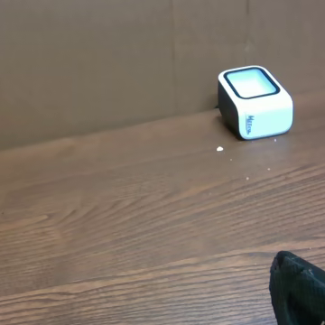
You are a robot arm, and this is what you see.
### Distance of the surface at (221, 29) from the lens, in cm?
Roughly 57.9 cm

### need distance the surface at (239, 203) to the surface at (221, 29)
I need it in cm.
Roughly 36.2 cm

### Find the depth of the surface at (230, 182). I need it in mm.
Roughly 420 mm

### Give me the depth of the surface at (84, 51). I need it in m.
Roughly 0.540 m

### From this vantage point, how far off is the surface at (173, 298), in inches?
Roughly 10.7 in

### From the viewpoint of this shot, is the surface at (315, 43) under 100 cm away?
Yes

